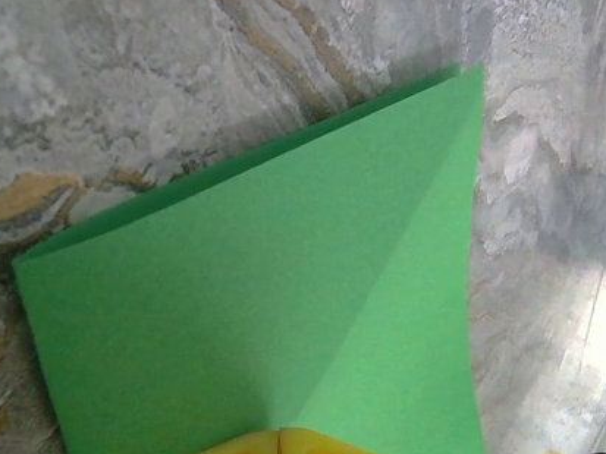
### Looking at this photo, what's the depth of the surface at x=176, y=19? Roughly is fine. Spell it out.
Six centimetres.

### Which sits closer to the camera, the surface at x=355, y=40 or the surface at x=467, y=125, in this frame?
The surface at x=355, y=40.

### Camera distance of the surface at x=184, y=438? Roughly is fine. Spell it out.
Eight centimetres.

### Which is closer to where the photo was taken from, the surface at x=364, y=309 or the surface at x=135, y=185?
The surface at x=135, y=185.

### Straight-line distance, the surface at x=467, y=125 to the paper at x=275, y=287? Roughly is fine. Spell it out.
Six centimetres.

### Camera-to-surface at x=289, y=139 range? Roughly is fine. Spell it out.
Eight centimetres.

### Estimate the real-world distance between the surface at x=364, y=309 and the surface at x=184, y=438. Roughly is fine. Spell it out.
Four centimetres.

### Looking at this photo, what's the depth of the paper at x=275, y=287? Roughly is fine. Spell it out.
Eight centimetres.

